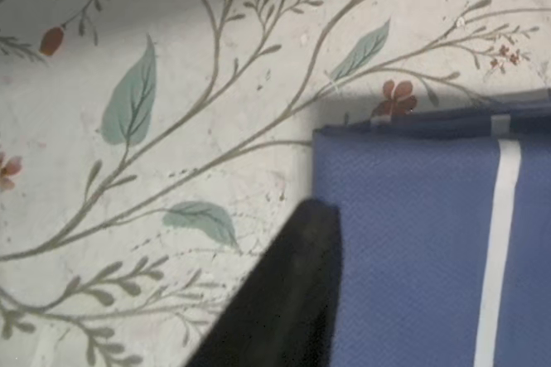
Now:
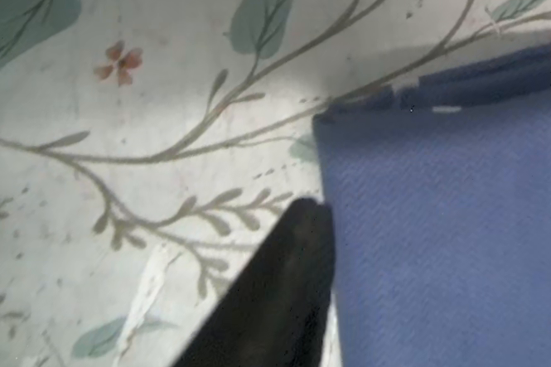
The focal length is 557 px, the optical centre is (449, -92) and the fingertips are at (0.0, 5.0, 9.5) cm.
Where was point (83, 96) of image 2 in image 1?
out of view
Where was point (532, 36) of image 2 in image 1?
[365, 87]
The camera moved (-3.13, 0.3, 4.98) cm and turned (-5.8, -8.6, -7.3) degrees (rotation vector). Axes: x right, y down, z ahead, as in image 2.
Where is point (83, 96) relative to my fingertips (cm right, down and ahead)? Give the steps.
Match in image 1: out of view, so can't triangulate
Estimated depth ≈ 14.3 cm
Right of the camera ≈ -9.4 cm
Down from the camera ≈ 4.5 cm
From the fingertips = (right, down, depth) − fingertips = (-9.4, 4.5, 14.3) − (0.0, 5.0, 9.5) = (-9.4, -0.5, 4.8) cm
Would the fingertips close on that exact spot? no
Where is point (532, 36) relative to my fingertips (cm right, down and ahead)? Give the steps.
Match in image 1: (365, 87)
Lens distortion: small
With the camera's turn undone = (365, 87) rotated by (5.8, 8.6, 7.3) degrees = (433, 18)
Shift in x = 433 − 532 = -99 px
Pixels from centre = 433 − 449 = -16 px
Depth = (focal length × move right − pixels from centre × move ahead) ÷ shift = (557 × (-3.13) − (-16) × 4.98) ÷ (-99) = (-1743.41 − (-79.68)) ÷ (-99) = -1663.73 ÷ (-99) = 16.8 cm
Right of the camera ≈ 2.5 cm
Down from the camera ≈ 3.6 cm
From the fingertips = (right, down, depth) − fingertips = (2.5, 3.6, 16.8) − (0.0, 5.0, 9.5) = (2.5, -1.4, 7.3) cm
Would the fingertips close on that exact spot? no
